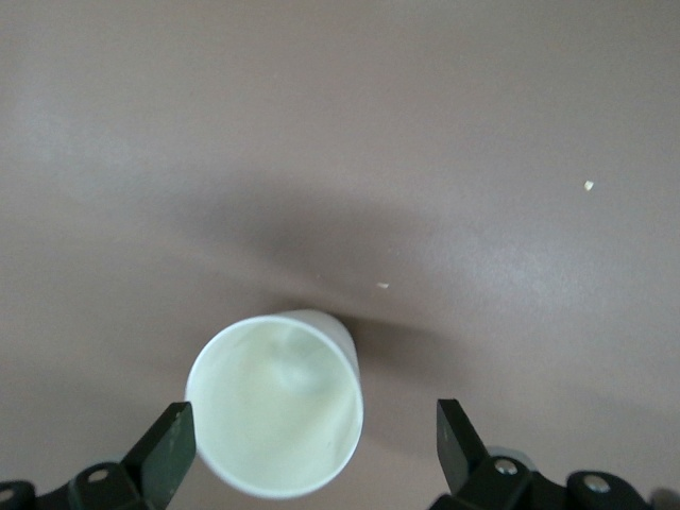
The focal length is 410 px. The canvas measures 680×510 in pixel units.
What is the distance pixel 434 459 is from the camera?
0.243 m

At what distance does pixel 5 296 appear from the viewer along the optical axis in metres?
0.281

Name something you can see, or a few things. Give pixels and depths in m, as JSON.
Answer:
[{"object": "cup", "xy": [275, 419], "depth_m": 0.218}]

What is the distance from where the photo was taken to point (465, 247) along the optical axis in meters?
0.237

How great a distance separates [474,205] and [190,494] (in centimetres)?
25.6

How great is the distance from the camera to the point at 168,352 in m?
0.265

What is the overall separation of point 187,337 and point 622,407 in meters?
0.260

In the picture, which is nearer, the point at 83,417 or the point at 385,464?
the point at 385,464

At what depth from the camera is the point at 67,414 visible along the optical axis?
0.906 feet

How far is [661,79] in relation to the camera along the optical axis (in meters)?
0.220

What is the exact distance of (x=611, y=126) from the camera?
225 mm

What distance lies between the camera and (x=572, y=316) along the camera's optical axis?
0.230m

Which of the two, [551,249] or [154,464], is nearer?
[154,464]

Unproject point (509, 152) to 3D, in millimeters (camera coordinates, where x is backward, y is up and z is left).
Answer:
(-233, 59, -95)

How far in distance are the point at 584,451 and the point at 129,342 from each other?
0.285m

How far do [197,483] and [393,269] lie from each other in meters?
0.189

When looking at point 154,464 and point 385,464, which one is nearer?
point 154,464

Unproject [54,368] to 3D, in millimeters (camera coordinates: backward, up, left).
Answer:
(-277, -76, 196)
